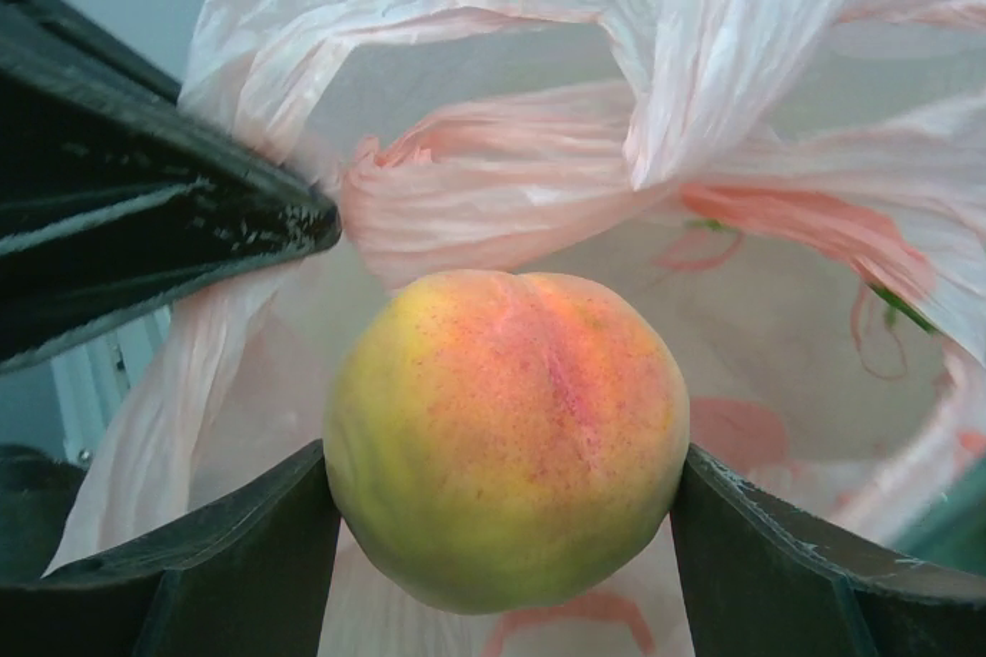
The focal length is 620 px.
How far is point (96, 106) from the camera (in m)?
0.099
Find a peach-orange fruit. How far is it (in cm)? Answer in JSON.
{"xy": [507, 437], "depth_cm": 10.5}
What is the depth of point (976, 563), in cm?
24.7
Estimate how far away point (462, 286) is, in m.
0.120
